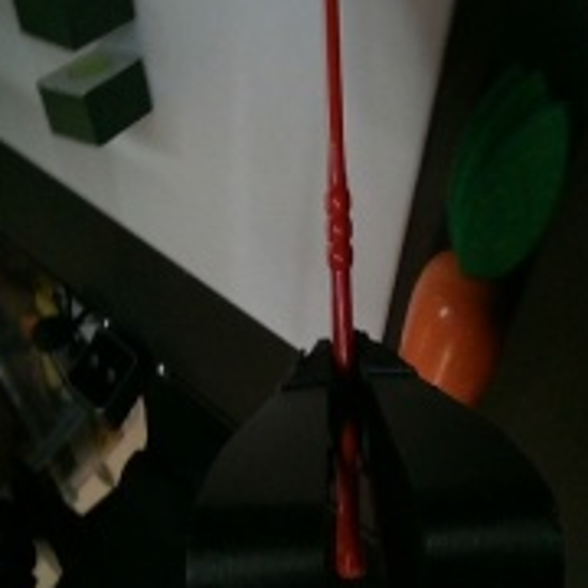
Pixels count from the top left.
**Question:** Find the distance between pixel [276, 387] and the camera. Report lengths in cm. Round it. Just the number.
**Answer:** 32

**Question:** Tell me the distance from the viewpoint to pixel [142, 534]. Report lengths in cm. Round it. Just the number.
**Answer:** 66

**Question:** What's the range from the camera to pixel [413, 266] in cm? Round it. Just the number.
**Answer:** 22

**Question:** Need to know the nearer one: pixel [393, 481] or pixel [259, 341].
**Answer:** pixel [393, 481]

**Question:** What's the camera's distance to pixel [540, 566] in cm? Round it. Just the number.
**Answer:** 7

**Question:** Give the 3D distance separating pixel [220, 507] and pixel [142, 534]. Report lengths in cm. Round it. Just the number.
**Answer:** 65

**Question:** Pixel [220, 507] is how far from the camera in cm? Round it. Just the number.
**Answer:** 7

